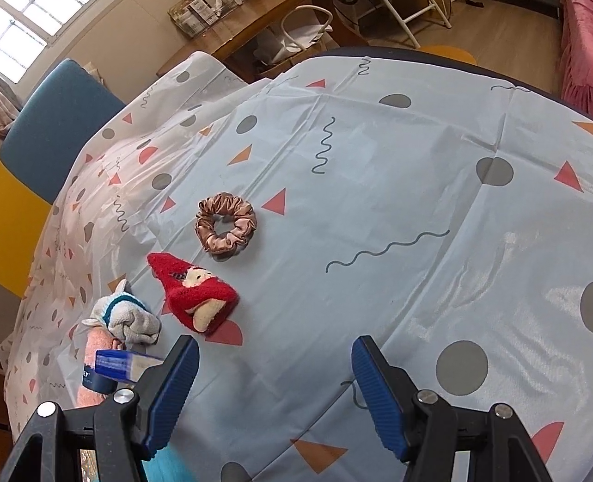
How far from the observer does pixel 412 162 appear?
0.648ft

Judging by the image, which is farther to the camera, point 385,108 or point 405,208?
point 385,108

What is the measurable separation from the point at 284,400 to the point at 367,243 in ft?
0.39

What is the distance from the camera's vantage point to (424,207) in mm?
179

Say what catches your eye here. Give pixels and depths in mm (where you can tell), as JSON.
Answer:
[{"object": "grey-white knitted sock", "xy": [126, 318], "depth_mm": 210}, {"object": "red plush sock", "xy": [193, 292], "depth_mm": 191}, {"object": "pale blue plastic cloth", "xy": [397, 180], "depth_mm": 197}, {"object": "bronze satin scrunchie", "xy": [226, 223]}]

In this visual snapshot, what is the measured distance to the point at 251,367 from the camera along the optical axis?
18.4cm

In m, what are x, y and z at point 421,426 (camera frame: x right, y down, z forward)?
(0.037, 0.052, 0.063)

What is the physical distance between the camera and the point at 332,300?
181 mm

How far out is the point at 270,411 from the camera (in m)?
0.16

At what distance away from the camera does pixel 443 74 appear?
0.733 feet

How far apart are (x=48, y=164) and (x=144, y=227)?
617 millimetres

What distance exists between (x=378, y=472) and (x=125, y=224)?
372mm

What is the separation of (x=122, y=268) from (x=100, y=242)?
54mm

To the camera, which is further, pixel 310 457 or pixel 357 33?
pixel 357 33

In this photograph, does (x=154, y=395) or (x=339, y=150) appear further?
(x=339, y=150)

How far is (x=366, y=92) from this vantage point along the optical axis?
0.845ft

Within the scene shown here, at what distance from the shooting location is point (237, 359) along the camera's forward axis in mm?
192

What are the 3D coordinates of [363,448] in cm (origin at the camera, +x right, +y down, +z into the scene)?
(4.1, 11.6, 12.6)
